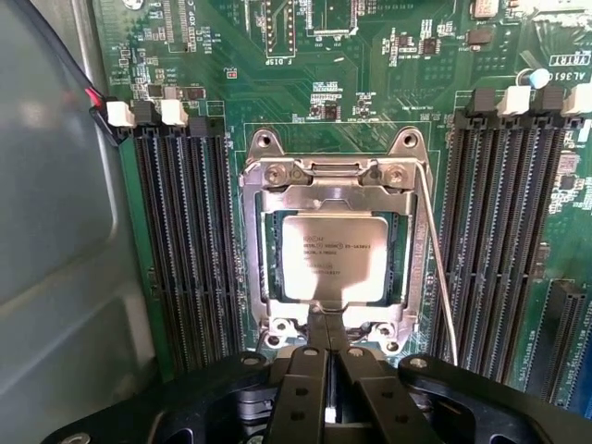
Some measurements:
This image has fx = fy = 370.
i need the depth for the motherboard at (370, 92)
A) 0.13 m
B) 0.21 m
A
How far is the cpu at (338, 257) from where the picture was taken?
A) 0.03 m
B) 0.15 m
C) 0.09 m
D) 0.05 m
B
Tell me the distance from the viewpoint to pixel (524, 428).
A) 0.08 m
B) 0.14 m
A
